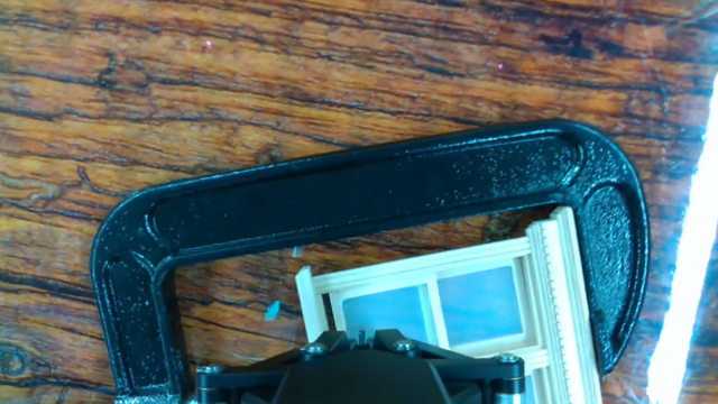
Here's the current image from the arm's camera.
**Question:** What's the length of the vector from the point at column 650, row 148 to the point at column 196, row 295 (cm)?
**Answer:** 26.6 centimetres.

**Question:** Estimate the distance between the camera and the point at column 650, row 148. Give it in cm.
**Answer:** 28.3 centimetres.

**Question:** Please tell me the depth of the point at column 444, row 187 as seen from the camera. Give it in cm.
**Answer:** 27.0 centimetres.

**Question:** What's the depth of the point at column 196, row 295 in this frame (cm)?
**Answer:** 28.6 centimetres.

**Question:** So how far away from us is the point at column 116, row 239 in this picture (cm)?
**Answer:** 26.8 centimetres.

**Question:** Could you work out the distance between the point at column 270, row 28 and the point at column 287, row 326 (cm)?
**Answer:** 16.4 centimetres.

